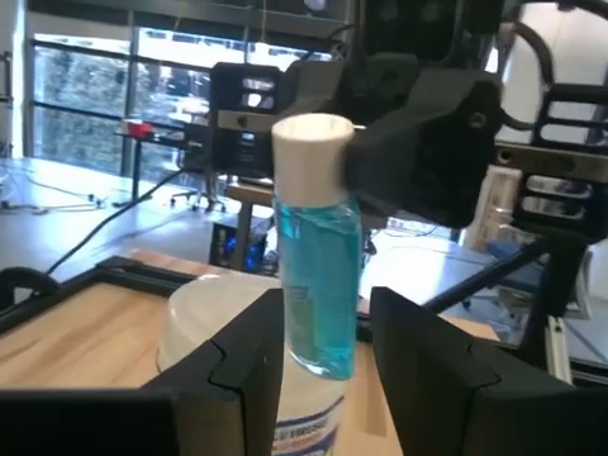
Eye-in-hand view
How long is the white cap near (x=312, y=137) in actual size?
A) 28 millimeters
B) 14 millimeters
A
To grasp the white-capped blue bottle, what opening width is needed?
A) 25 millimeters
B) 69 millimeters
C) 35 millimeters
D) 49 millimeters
A
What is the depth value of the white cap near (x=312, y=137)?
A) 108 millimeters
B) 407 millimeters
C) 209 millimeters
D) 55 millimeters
A
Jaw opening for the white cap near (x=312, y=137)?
19 millimeters
